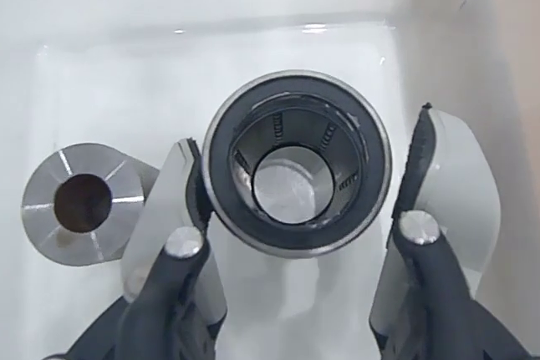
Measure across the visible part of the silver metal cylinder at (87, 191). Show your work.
True span ≈ 3.8 cm
Edges: (55, 260), (109, 146)
Apparent span = √((109 − 55)² + (260 − 146)²) = 126 px
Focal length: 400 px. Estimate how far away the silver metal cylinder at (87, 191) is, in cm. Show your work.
Distance = focal length × true span / apparent span = 400 × 3.8 / 126 = 12.1 cm
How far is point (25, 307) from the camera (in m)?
0.163
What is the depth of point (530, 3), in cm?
10.3
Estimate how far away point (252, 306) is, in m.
0.168
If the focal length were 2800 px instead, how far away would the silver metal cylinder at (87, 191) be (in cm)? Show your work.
Distance = focal length × true span / apparent span = 2800 × 3.8 / 126 = 84.4 cm
